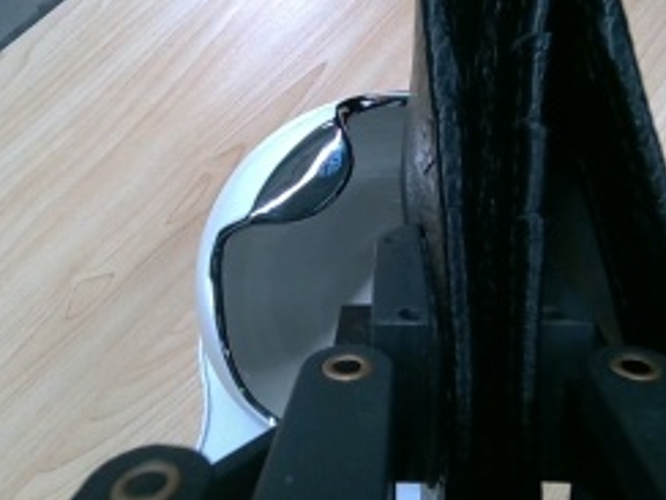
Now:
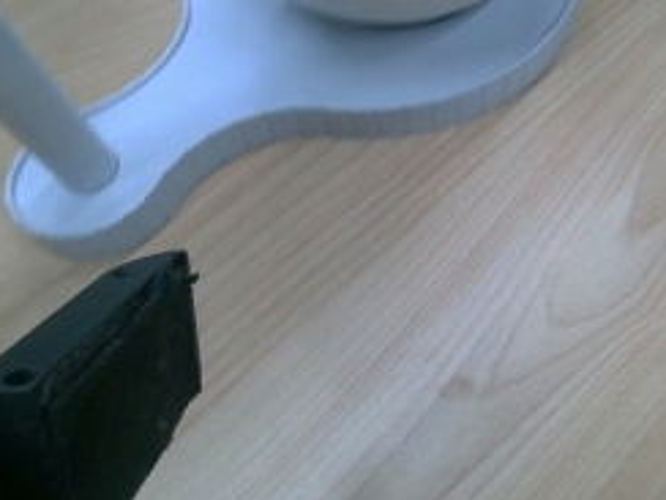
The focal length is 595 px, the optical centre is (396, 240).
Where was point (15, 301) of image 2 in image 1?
out of view
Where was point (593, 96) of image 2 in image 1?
hidden
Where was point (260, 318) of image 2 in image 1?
out of view
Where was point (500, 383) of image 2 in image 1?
out of view
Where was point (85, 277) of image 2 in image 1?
out of view
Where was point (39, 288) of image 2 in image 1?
out of view
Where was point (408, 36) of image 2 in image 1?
hidden
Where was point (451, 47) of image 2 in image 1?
hidden
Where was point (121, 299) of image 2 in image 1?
on the gripper
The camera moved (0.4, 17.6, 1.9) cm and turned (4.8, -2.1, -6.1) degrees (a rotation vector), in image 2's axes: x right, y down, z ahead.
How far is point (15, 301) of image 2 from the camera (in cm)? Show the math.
In image 1: out of view, so can't triangulate
Depth ≈ 20.0 cm
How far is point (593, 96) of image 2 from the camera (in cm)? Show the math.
In image 1: hidden, so can't triangulate
Depth ≈ 22.4 cm
